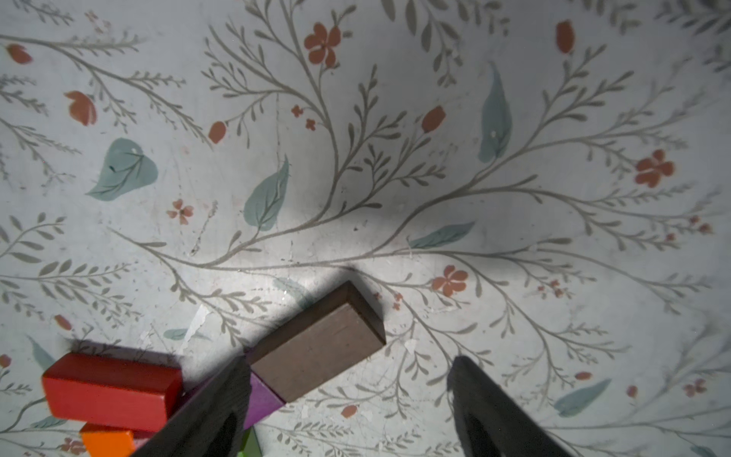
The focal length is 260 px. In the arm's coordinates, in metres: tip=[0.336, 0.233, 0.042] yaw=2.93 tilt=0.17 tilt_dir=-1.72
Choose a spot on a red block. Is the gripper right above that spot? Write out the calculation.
Red block: at (102, 391)
Where the gripper would land: (357, 333)
Error right in the picture ≈ -0.126 m
Error up in the picture ≈ -0.035 m
Picture right, in the arm's axes = (cos(yaw), sin(yaw)) = (cos(2.93), sin(2.93)) = (-0.978, 0.210)
Picture up, in the arm's axes = (-sin(yaw), cos(yaw)) = (-0.210, -0.978)
Move = error right * picture right + error up * picture up = -0.126 * (-0.978, 0.210) + (-0.035) * (-0.210, -0.978) = (0.131, 0.008) m
Goal = tip + move = (0.336, 0.233) + (0.131, 0.008) = (0.467, 0.241) m
Length of the move = sqrt(0.131^2 + 0.008^2) = 0.131 m
Lined up (within 0.02 m)? 0.131 >= 0.02, so no
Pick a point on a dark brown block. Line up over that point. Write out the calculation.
Dark brown block: at (336, 332)
Where the gripper would land: (357, 333)
Error right in the picture ≈ -0.010 m
Error up in the picture ≈ 0.000 m
Picture right, in the arm's axes = (cos(yaw), sin(yaw)) = (cos(2.93), sin(2.93)) = (-0.978, 0.210)
Picture up, in the arm's axes = (-sin(yaw), cos(yaw)) = (-0.210, -0.978)
Move = error right * picture right + error up * picture up = -0.010 * (-0.978, 0.210) + 0.000 * (-0.210, -0.978) = (0.010, -0.002) m
Goal = tip + move = (0.336, 0.233) + (0.010, -0.002) = (0.346, 0.231) m
Length of the move = sqrt(0.010^2 + (-0.002)^2) = 0.010 m
Lined up before moving (within 0.02 m)? 0.010 < 0.02, so yes
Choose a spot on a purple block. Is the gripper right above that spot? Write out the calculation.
Purple block: at (265, 402)
Where the gripper would land: (357, 333)
Error right in the picture ≈ -0.046 m
Error up in the picture ≈ -0.041 m
Picture right, in the arm's axes = (cos(yaw), sin(yaw)) = (cos(2.93), sin(2.93)) = (-0.978, 0.210)
Picture up, in the arm's axes = (-sin(yaw), cos(yaw)) = (-0.210, -0.978)
Move = error right * picture right + error up * picture up = -0.046 * (-0.978, 0.210) + (-0.041) * (-0.210, -0.978) = (0.054, 0.030) m
Goal = tip + move = (0.336, 0.233) + (0.054, 0.030) = (0.390, 0.263) m
Length of the move = sqrt(0.054^2 + 0.030^2) = 0.062 m
Lined up (within 0.02 m)? 0.062 >= 0.02, so no
